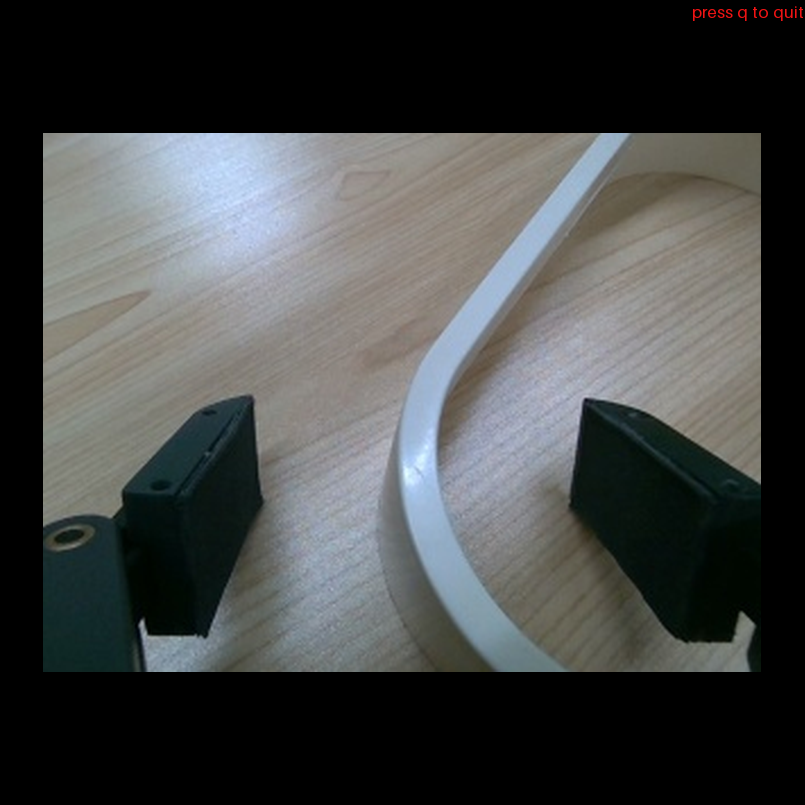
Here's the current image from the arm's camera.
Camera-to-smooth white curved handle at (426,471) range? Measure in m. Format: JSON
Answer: {"result_m": 0.066}
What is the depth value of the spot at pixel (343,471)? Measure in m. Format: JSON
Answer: {"result_m": 0.109}
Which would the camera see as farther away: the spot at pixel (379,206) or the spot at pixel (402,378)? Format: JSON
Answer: {"result": "spot at pixel (379,206)"}
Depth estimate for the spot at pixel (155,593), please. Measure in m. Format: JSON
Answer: {"result_m": 0.064}
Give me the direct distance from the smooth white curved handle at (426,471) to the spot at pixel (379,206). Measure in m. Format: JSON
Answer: {"result_m": 0.111}
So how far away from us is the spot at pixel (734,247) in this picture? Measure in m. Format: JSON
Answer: {"result_m": 0.150}
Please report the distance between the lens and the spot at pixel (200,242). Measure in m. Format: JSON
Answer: {"result_m": 0.141}
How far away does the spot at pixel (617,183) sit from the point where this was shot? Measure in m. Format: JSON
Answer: {"result_m": 0.162}
